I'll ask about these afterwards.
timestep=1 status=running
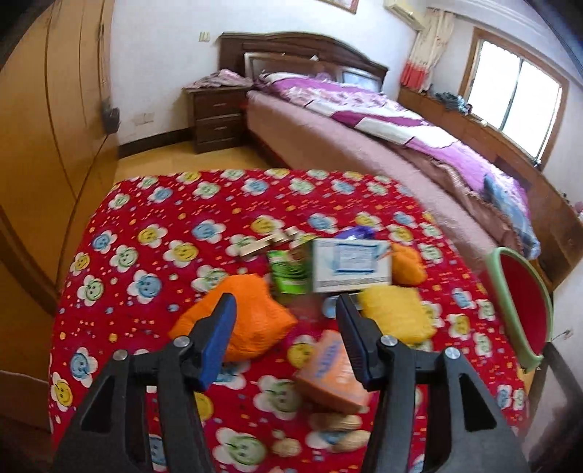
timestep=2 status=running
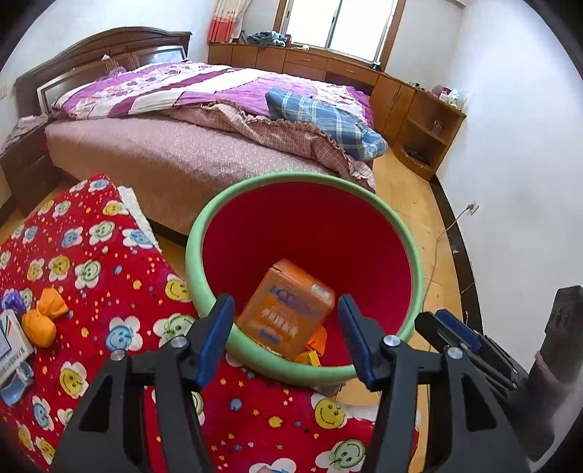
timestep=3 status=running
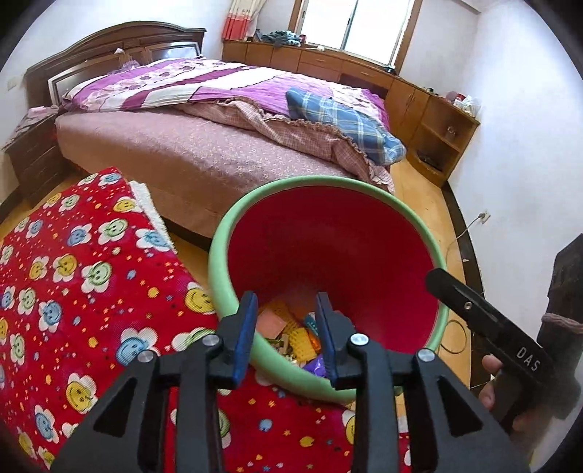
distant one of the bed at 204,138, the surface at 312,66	surface at 312,66
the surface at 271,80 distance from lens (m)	1.093
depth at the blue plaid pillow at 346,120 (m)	0.495
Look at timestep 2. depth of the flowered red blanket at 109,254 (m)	0.175
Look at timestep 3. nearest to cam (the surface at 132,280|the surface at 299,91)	surface at 132,280
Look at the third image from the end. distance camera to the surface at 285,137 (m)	1.162
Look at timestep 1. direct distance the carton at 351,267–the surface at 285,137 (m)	1.132
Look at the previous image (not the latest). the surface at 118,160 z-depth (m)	0.567
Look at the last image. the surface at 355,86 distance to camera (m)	2.072
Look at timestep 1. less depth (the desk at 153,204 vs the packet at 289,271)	packet
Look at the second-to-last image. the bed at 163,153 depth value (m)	0.537
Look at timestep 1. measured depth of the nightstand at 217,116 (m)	1.401
